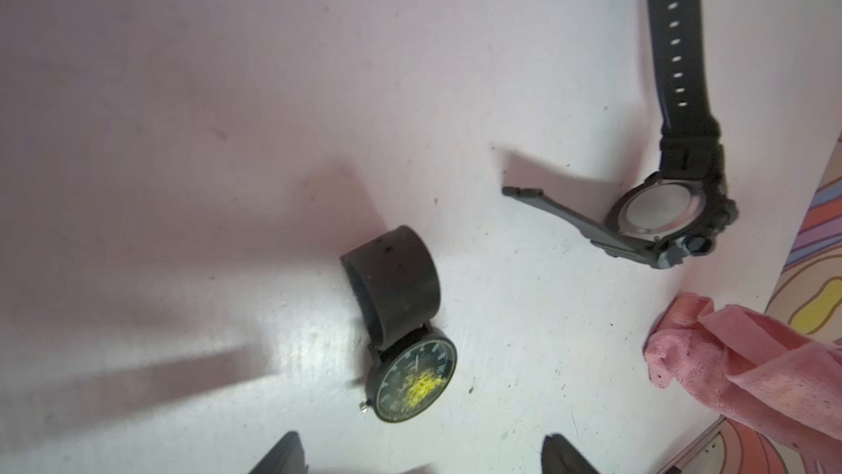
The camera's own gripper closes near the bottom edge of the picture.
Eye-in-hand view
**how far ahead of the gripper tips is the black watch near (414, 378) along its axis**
The black watch near (414, 378) is 35mm ahead.

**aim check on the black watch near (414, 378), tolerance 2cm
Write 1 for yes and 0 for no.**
1

